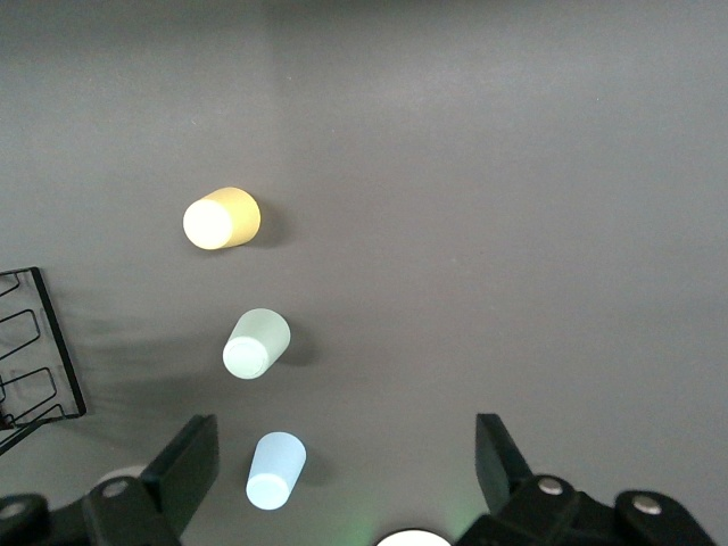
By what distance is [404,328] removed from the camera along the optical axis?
610 mm

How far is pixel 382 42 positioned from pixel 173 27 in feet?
0.821

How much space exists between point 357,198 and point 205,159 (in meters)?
0.200

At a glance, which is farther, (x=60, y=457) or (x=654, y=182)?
(x=60, y=457)

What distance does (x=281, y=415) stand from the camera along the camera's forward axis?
25.48 inches

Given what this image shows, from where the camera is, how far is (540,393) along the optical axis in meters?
0.630

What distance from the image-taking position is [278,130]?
0.547 metres

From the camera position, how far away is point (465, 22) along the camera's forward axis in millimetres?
513

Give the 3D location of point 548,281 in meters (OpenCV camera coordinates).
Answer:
(0.244, 0.009, 0.589)

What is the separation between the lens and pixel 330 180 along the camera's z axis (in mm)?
561

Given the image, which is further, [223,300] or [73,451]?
[73,451]

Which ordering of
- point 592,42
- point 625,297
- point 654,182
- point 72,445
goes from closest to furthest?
point 592,42, point 654,182, point 625,297, point 72,445

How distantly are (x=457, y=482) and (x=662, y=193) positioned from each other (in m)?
0.498

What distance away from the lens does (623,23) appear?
510 mm

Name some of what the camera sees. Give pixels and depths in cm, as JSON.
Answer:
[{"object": "blue cup", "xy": [276, 470], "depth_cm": 58.7}]

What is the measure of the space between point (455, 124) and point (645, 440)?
538 millimetres

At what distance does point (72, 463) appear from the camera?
674 millimetres

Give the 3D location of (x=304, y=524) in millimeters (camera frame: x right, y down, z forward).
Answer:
(-100, 398, 694)
